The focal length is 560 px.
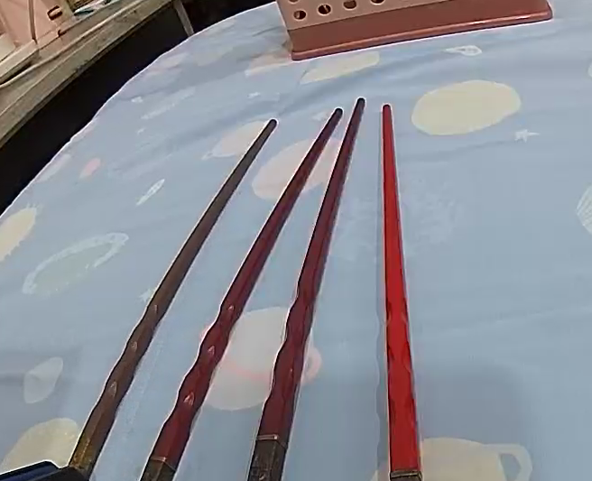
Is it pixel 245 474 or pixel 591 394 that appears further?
pixel 245 474

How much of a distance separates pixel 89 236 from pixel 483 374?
0.239 m

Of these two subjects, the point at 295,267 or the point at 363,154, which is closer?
the point at 295,267

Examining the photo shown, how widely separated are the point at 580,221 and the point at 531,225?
1.7 centimetres

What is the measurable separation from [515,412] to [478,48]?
0.246 metres

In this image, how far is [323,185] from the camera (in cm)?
24.6

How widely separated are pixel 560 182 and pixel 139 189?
230mm

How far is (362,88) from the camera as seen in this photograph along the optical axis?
0.315 metres

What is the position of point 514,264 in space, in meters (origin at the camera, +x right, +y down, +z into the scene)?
(0.069, 0.006, 0.168)

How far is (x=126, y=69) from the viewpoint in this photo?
2.158ft

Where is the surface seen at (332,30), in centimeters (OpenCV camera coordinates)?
(1.9, -15.3, 38.6)

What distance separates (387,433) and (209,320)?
89 mm

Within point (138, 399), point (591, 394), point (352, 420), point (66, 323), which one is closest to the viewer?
point (591, 394)

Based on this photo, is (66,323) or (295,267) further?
(66,323)

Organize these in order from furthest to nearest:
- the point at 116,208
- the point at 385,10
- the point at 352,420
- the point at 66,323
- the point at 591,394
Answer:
the point at 385,10 → the point at 116,208 → the point at 66,323 → the point at 352,420 → the point at 591,394

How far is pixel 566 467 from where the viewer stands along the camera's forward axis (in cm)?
11.1

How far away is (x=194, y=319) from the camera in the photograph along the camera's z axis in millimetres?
208

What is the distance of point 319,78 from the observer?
0.350 meters

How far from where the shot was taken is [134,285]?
0.246m

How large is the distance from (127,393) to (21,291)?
14.8 centimetres

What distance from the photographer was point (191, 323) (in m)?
0.207

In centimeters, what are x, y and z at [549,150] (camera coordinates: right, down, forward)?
(10.0, -4.1, 21.1)

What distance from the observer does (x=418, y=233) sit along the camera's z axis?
197mm
